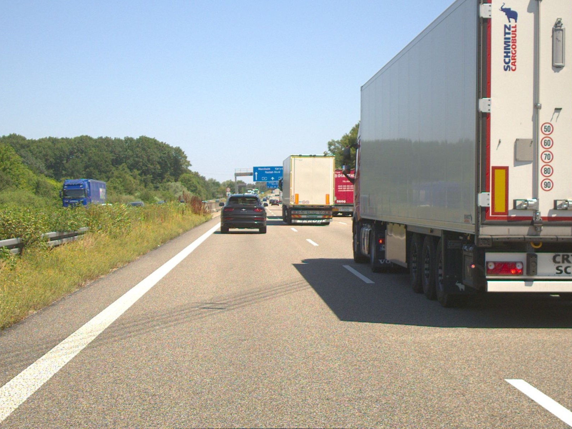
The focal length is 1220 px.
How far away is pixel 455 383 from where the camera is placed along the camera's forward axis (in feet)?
33.8

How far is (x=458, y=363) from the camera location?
454 inches

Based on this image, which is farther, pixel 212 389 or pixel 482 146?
pixel 482 146

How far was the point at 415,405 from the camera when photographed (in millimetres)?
9223

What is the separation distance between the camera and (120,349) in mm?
12398

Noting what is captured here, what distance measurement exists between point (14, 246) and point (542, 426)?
576 inches

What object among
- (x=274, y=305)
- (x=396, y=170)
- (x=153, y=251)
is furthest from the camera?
(x=153, y=251)

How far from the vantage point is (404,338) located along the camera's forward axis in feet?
44.7

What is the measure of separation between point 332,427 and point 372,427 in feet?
0.89

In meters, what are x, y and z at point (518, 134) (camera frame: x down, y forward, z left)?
(-0.82, 12.63, -2.38)

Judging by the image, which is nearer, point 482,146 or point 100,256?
point 482,146

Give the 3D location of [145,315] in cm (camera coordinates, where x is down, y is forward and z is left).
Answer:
(131, 1597, 183)

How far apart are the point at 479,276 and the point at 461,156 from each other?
5.05ft

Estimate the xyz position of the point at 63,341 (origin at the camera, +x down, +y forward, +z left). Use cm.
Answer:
(135, 1311, 239)

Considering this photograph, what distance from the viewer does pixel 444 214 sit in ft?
56.0

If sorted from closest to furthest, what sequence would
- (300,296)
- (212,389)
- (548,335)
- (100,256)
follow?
(212,389) < (548,335) < (300,296) < (100,256)

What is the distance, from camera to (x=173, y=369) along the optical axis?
11008 millimetres

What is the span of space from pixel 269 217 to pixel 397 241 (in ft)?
90.2

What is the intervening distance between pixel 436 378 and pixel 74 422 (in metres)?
3.53

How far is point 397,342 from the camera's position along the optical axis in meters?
13.2

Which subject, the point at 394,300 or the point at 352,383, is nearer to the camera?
the point at 352,383

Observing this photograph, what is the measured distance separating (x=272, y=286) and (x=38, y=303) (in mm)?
5724

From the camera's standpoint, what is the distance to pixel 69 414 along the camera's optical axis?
28.2 ft
